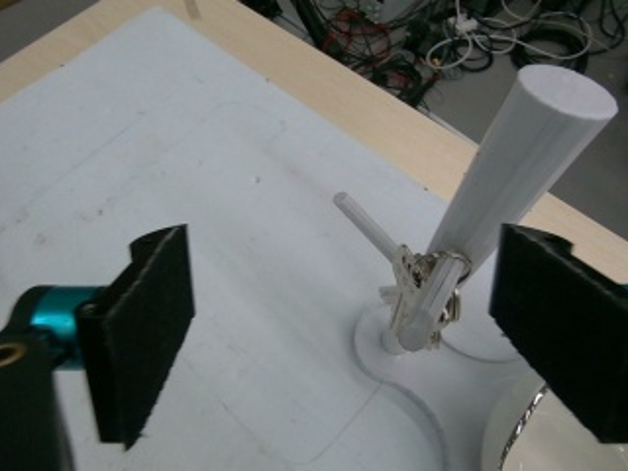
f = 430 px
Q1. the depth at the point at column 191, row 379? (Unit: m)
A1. about 0.313 m

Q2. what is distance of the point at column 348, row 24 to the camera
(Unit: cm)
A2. about 140.2 cm

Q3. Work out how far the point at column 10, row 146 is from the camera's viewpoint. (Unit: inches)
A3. about 16.5 in

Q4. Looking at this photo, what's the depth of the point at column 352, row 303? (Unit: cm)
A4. about 33.4 cm

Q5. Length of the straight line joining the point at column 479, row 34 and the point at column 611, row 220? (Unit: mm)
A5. about 688 mm

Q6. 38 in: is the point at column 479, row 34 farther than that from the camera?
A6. yes

